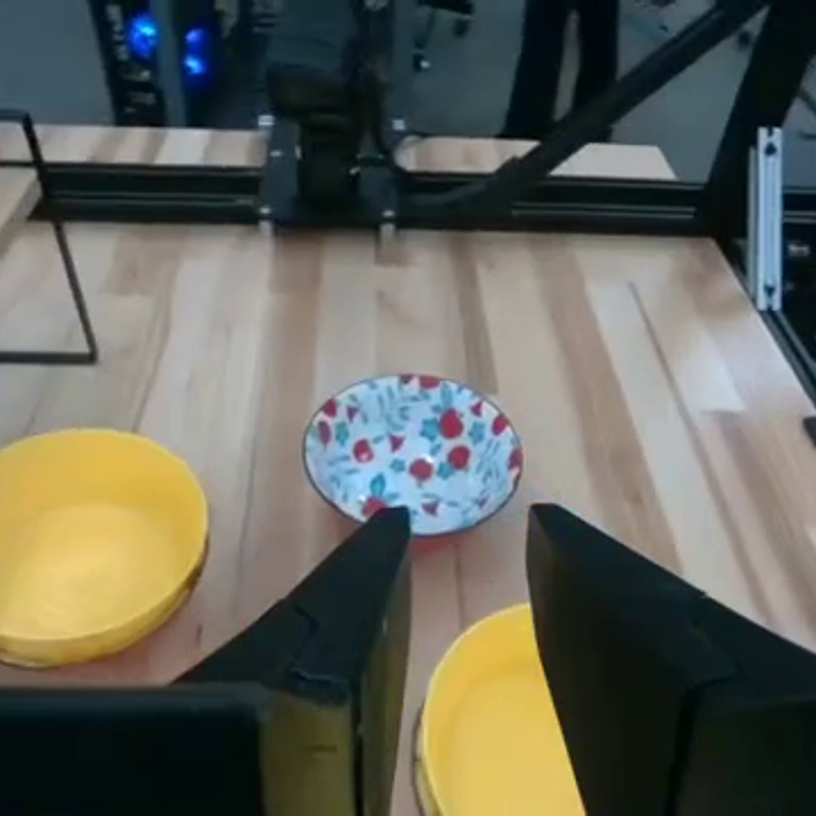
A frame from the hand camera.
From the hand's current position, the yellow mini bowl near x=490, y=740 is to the right.
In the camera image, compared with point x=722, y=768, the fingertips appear higher.
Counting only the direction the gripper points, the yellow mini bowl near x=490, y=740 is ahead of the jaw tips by 6 inches.
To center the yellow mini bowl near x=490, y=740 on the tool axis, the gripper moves 1 inch to the right and 7 inches down.
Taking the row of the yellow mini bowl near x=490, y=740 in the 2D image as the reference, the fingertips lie above it.
